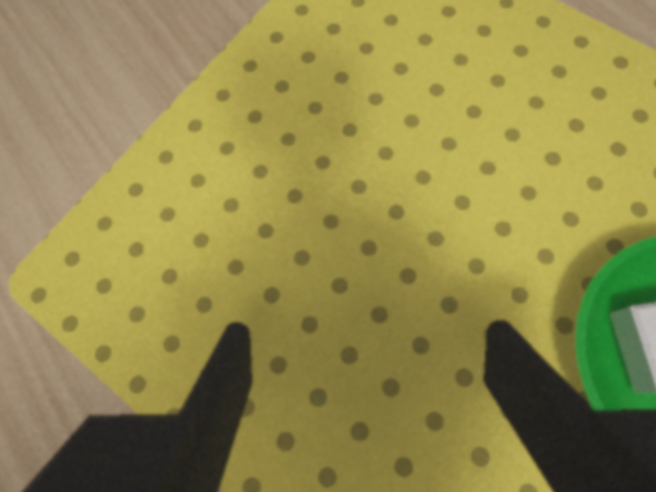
- What is the distance between pixel (610, 189) and pixel (255, 104), measured point to point, in inches?
- 5.5 inches.
- Distance of pixel (225, 277) from the lens, in inches?
- 7.0 inches.
- For the log: distance between pixel (420, 67) and pixel (362, 399), in inches?
- 5.2 inches.
- How far is pixel (272, 69) from pixel (225, 277), in inches?
- 3.6 inches.
- How far away from the viewer does pixel (255, 104) sit, in inches?
- 7.8 inches.
- Need depth of pixel (420, 67) from the camera. (in inches)
- 7.8 inches.
- Depth-wise, pixel (362, 399) or pixel (653, 5): which comes first?
- Pixel (362, 399).
